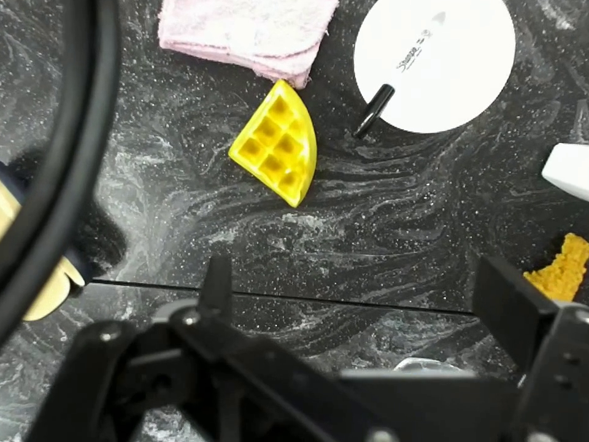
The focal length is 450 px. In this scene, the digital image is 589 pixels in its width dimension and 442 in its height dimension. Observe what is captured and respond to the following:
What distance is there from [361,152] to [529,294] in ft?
0.994

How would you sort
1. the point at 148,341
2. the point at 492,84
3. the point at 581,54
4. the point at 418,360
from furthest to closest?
the point at 418,360
the point at 581,54
the point at 492,84
the point at 148,341

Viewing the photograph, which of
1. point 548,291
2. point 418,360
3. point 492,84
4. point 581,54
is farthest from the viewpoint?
point 418,360

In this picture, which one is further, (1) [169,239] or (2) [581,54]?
(1) [169,239]

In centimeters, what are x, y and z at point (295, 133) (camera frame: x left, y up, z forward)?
(0.0, 7.6, 38.9)

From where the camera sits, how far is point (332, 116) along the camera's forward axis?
0.418 meters

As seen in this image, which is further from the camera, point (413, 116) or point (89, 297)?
point (89, 297)

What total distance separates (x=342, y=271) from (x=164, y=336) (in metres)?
0.353

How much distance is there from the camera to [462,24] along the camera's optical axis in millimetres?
374

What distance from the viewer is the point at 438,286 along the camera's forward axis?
1.477 ft

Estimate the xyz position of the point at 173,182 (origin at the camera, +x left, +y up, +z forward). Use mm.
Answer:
(122, 39, 445)

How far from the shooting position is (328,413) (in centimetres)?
7.5

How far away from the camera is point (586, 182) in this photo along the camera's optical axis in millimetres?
360

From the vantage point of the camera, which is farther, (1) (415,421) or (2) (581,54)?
(2) (581,54)

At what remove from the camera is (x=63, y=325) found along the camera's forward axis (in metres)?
0.498

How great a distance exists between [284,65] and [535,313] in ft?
1.013

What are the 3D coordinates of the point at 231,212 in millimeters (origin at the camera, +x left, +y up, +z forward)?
(64, 9, 448)

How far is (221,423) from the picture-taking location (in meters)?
0.098

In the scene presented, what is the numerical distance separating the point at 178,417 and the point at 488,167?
429mm

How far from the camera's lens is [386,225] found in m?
0.438

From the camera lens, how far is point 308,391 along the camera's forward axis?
8.2cm

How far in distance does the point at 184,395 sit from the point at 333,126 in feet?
1.111

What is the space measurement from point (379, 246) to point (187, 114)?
226 mm
